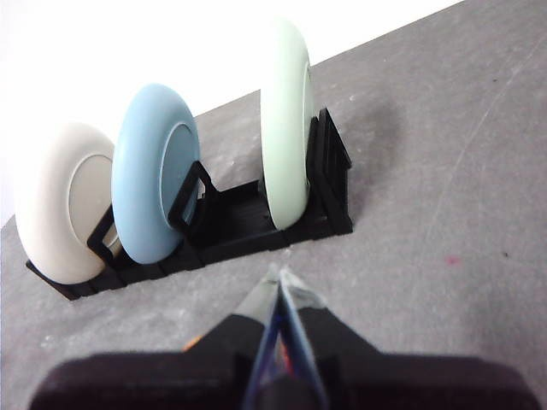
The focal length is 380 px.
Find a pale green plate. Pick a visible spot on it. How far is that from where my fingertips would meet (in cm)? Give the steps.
Where the fingertips would meet: pixel (280, 278), depth ≈ 13.4 cm
Pale green plate: pixel (285, 119), depth ≈ 28.8 cm
Forward = object depth - fingertip depth = 28.8 - 13.4 = 15.4 cm
Right of the fingertips ≈ 0.4 cm
Down from the fingertips ≈ -8.9 cm
Distance = √(forward² + right² + down²) = √(15.4² + 0.4² + (-8.9)²) = 17.8 cm
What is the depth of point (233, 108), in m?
0.775
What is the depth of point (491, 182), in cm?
34.2
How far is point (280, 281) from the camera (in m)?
0.120
